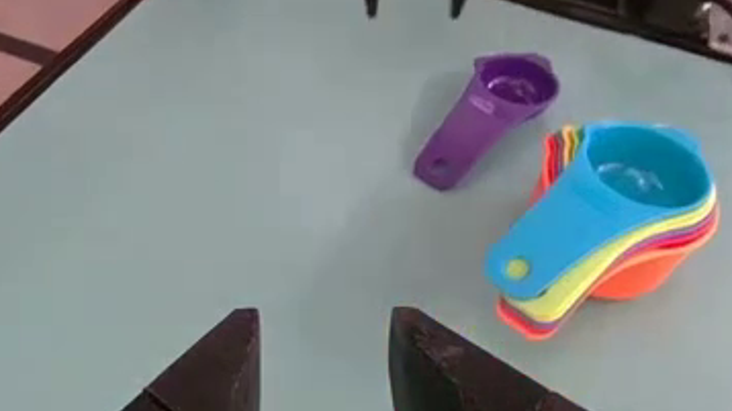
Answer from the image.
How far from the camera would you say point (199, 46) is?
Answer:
468 millimetres
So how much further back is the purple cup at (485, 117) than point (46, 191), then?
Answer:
59 millimetres
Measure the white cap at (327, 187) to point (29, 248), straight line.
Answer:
not in view
